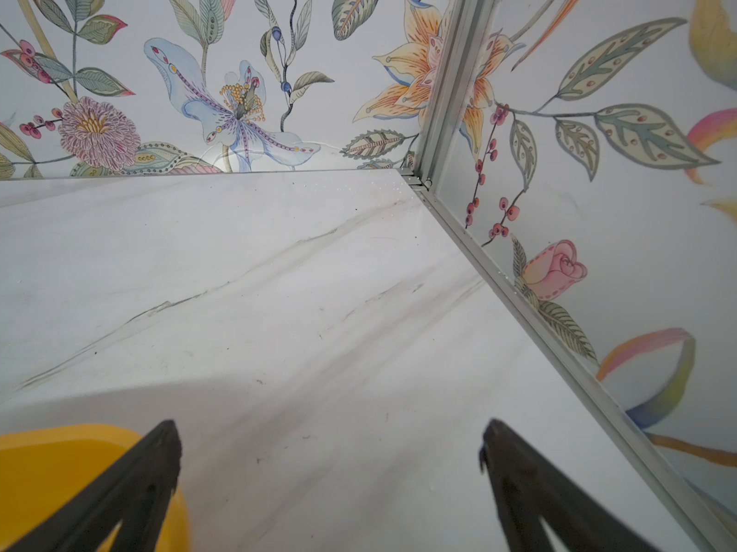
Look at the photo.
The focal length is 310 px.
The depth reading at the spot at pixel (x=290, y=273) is two hundred seventy-nine millimetres.
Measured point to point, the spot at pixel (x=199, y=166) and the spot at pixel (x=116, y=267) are two hundred twenty-six millimetres apart.
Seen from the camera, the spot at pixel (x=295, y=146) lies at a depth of four hundred fifty-two millimetres.
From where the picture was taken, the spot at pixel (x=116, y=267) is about two hundred forty-seven millimetres away.
